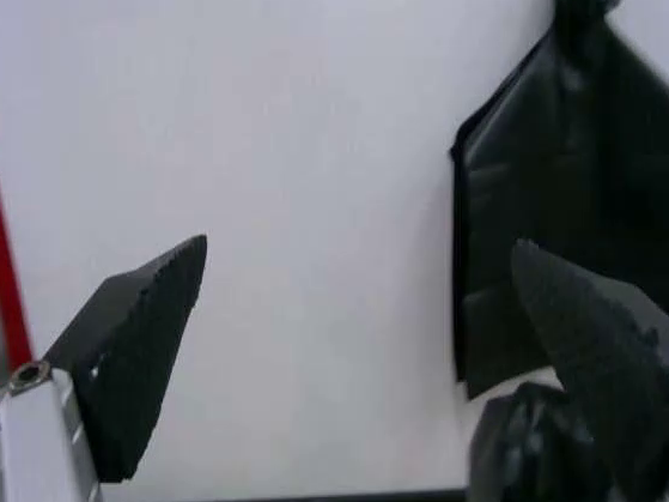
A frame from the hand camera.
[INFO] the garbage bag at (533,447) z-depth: 38 cm
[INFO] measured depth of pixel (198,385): 58 cm
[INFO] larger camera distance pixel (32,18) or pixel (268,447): pixel (268,447)
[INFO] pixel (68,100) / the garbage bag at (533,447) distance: 62 cm
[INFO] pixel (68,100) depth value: 49 cm
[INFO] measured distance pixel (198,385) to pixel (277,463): 15 cm
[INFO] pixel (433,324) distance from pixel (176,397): 39 cm
